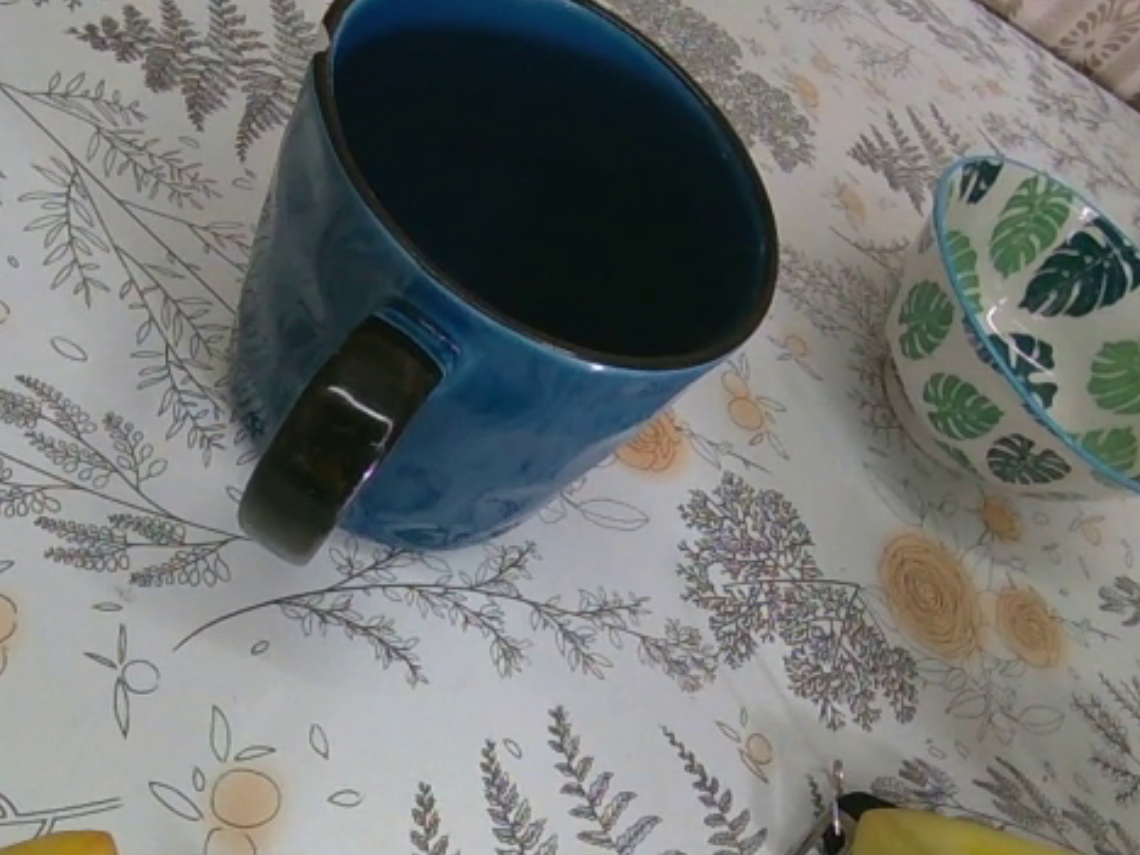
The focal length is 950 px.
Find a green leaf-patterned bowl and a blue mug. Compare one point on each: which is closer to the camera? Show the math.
Green leaf-patterned bowl: pixel (1053, 371), depth ≈ 33.3 cm
Blue mug: pixel (517, 239), depth ≈ 21.9 cm
Comparison: 21.9 < 33.3
Answer: blue mug
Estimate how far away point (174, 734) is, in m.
0.177
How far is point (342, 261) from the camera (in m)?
0.145
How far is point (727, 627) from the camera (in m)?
0.245
